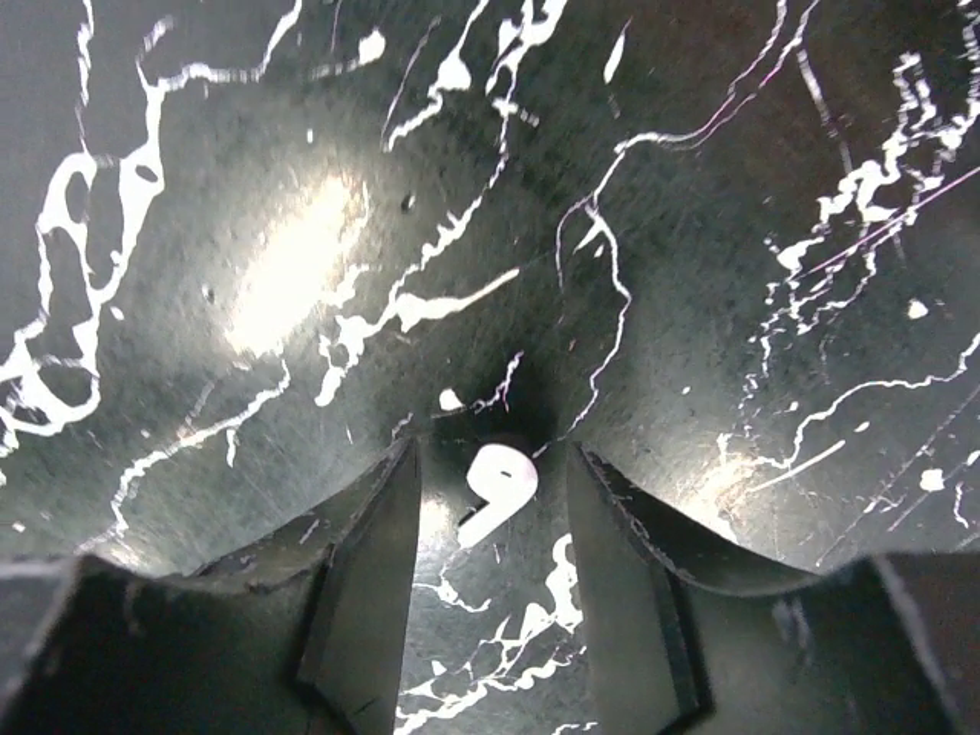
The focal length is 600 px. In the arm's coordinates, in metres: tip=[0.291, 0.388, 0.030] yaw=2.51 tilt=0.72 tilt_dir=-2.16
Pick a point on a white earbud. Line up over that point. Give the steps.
White earbud: at (498, 487)
Where the gripper would land: (491, 437)
Error right in the picture ≈ 0.002 m
Error up in the picture ≈ -0.012 m
Picture right, in the arm's axes = (cos(yaw), sin(yaw)) = (cos(2.51), sin(2.51)) = (-0.807, 0.590)
Picture up, in the arm's axes = (-sin(yaw), cos(yaw)) = (-0.590, -0.807)
Move = error right · picture right + error up · picture up = 0.002 · (-0.807, 0.590) + (-0.012) · (-0.590, -0.807) = (0.005, 0.011) m
Target = tip + move = (0.291, 0.388) + (0.005, 0.011) = (0.296, 0.399) m
Length of the move = √(0.005² + 0.011²) = 0.012 m
Lined up to begin with (within 0.02 m)? 0.012 < 0.02, so yes
